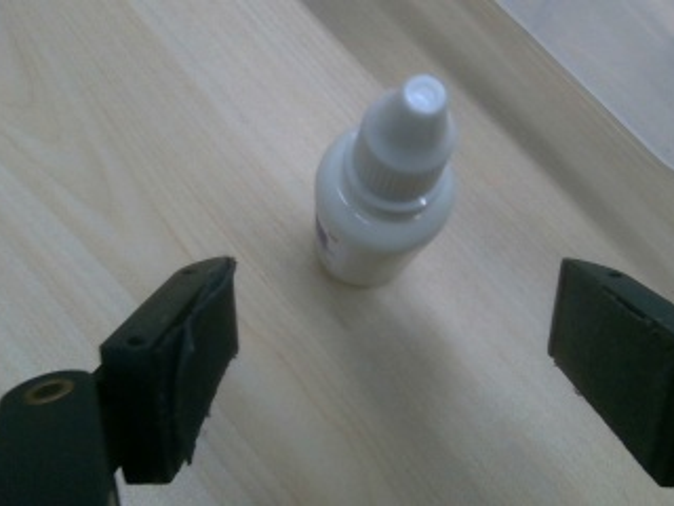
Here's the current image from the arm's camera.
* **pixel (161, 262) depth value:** 5.6in
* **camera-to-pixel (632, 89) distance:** 6.4in
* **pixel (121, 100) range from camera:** 6.0in
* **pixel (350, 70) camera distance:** 6.3in
